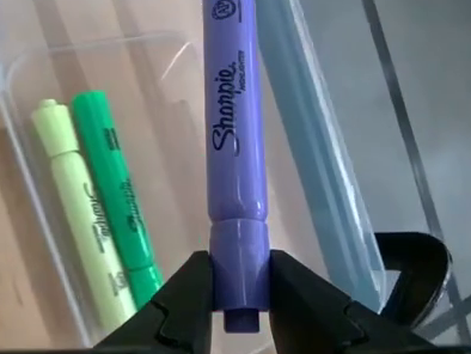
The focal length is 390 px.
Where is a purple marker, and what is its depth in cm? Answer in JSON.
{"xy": [231, 128], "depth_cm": 10.4}
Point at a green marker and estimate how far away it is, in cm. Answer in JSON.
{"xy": [116, 188], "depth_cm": 19.6}
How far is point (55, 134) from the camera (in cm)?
18.8
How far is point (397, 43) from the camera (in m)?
1.545
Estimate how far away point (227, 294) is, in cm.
9.3
